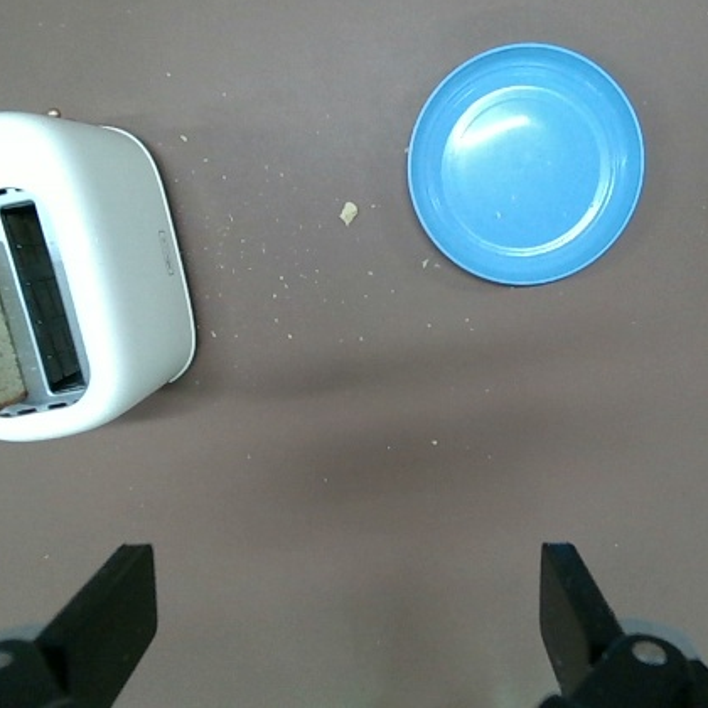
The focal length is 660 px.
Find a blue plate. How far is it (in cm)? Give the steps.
Position in the image: (526, 150)
Edges: (525, 44), (525, 284)
Span in pixels = 284 - 44 = 240 px
True span ~ 20.0 cm
Depth = focal length * true span / span in pixels = 660 * 20.0 / 240 = 55.0 cm
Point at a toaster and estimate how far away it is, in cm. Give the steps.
Position in the image: (61, 194)
Edges: (4, 111), (88, 429)
Span in pixels = sqrt((88 - 4)**2 + (429 - 111)**2) = 329 px
True span ~ 21.7 cm
Depth = focal length * true span / span in pixels = 660 * 21.7 / 329 = 43.5 cm
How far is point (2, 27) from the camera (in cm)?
56.0
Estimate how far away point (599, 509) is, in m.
0.624
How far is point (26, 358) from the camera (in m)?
0.444
